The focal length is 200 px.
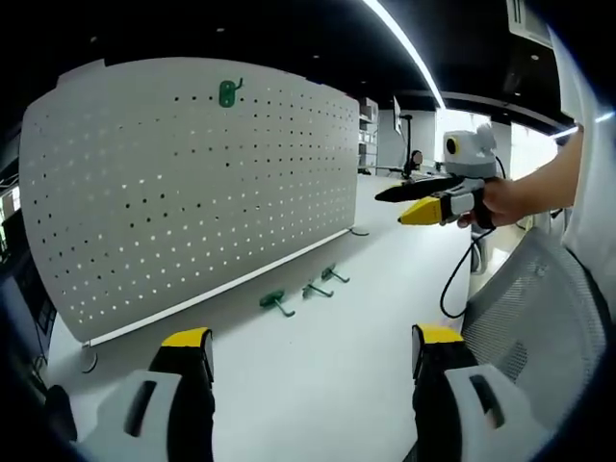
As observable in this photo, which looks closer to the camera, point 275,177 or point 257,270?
point 275,177

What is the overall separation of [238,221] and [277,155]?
0.133 meters

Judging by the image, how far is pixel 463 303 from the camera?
0.271 meters

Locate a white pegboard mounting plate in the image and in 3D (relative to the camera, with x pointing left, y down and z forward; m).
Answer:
(192, 192), at (0.163, -0.059, 0.244)

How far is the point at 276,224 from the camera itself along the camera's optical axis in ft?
1.240

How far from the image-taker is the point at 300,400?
157 mm

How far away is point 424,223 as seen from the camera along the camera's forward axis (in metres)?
0.190

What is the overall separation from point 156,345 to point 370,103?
5320 millimetres

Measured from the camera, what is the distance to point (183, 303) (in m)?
0.277

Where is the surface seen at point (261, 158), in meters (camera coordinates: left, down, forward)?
(0.081, -0.126, 0.310)

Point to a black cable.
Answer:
(446, 287)

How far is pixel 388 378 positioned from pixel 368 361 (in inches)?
1.37

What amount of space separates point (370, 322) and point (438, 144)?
5.627 metres

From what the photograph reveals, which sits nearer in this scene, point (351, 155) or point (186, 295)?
point (186, 295)

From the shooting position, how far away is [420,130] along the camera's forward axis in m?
4.336

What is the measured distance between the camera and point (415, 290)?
32.3 centimetres

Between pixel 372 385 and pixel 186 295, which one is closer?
pixel 372 385

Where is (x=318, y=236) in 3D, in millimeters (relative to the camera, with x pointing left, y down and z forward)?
(-17, 2, 483)

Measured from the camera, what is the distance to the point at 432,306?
279 millimetres
